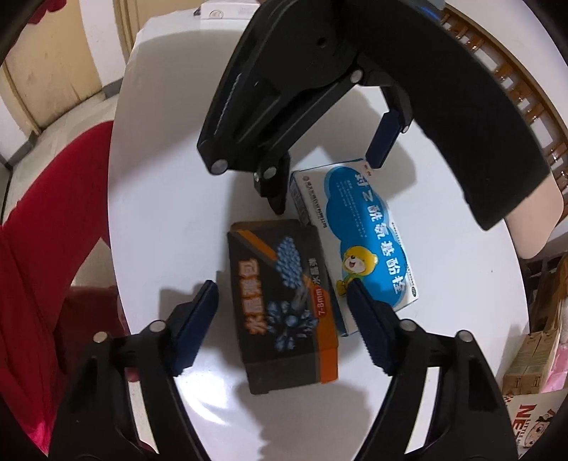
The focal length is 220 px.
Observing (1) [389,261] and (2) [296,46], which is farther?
(1) [389,261]

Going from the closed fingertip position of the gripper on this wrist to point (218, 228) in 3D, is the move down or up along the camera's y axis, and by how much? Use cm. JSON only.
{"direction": "up", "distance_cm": 3.6}

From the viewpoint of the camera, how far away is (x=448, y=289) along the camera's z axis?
0.156m

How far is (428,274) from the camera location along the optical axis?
15.7 cm

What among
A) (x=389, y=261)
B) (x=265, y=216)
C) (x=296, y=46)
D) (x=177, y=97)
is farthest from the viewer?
(x=177, y=97)

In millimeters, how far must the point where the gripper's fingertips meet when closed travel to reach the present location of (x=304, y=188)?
63

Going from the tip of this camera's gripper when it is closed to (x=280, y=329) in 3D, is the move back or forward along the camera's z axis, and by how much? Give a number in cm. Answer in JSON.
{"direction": "back", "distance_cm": 3.0}

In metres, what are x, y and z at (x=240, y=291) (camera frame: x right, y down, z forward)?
(-0.022, 0.032, 0.104)

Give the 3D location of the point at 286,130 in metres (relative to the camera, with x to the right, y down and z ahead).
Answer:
(0.001, -0.046, 0.096)

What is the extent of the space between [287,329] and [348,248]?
60 millimetres

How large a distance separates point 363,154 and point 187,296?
188mm

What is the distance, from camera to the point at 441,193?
0.640ft

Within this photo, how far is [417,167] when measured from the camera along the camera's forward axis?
0.200 metres

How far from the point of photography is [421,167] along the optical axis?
20.1cm

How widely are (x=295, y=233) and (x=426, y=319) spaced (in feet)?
0.450

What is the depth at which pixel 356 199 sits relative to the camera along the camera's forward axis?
0.454 ft

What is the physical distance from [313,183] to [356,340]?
111 millimetres

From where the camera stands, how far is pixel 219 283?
130mm

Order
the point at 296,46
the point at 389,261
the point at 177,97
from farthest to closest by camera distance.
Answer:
the point at 177,97, the point at 389,261, the point at 296,46

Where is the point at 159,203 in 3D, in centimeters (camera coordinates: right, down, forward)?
(-9.2, -1.8, 14.2)

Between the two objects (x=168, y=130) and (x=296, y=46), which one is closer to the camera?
(x=296, y=46)

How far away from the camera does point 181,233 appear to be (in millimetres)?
137

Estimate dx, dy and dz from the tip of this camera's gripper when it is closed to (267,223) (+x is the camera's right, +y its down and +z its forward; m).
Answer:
(-0.012, -0.039, 0.018)

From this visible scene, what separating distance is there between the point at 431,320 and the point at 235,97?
0.207 metres

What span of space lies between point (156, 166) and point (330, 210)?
0.139 meters

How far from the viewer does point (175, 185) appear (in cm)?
14.8

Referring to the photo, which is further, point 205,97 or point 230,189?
point 205,97
